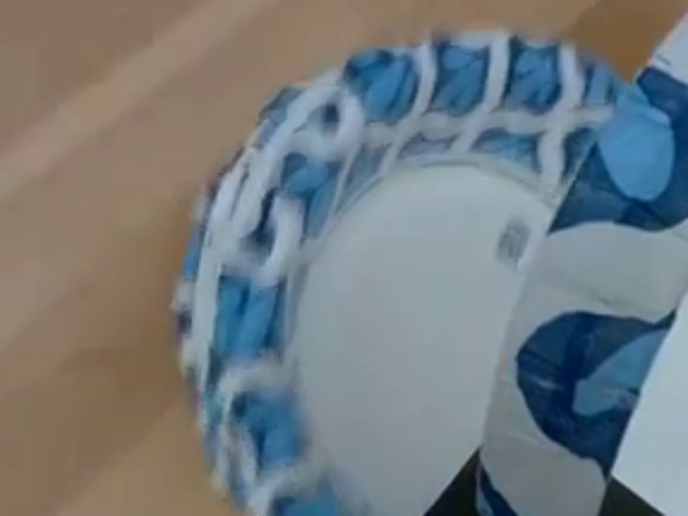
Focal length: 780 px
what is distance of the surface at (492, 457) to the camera Approximately 75 mm
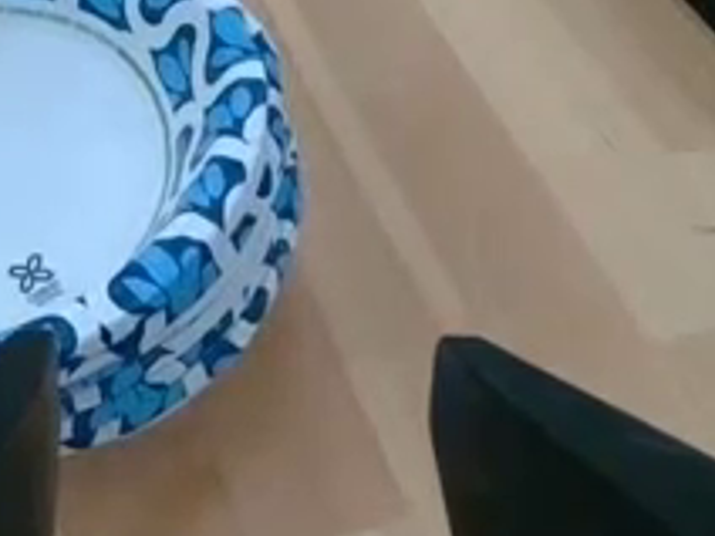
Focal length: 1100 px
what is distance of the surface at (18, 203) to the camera Approximately 305 mm
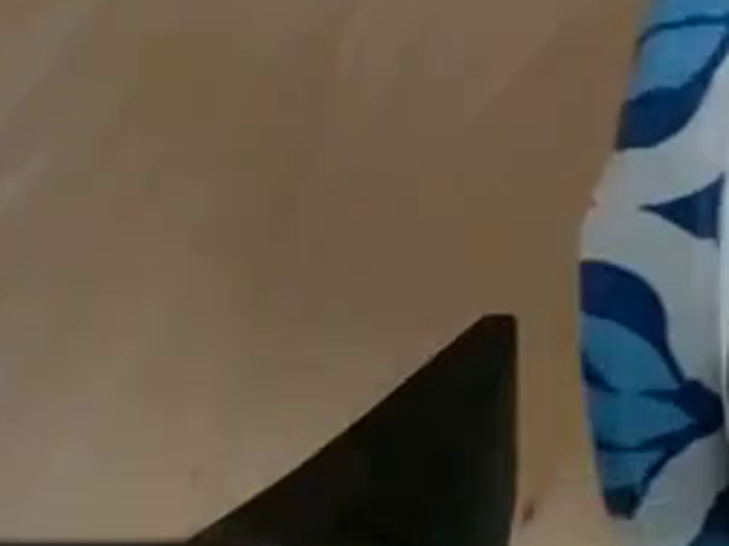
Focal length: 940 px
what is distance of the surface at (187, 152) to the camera Approximately 112 mm
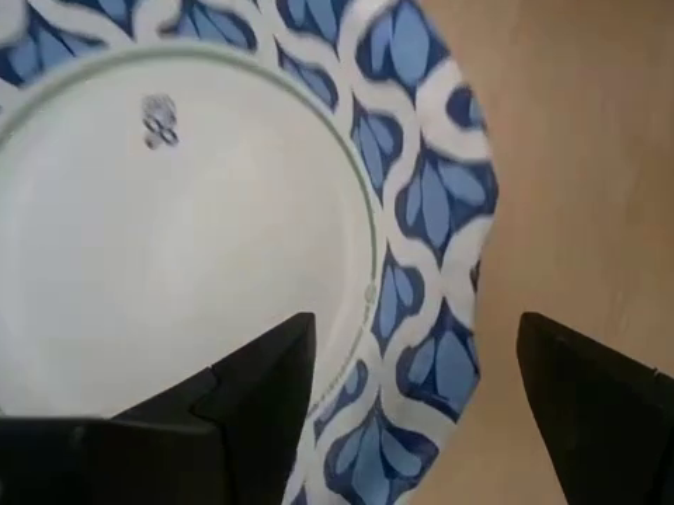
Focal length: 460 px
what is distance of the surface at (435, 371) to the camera Approximately 94 mm
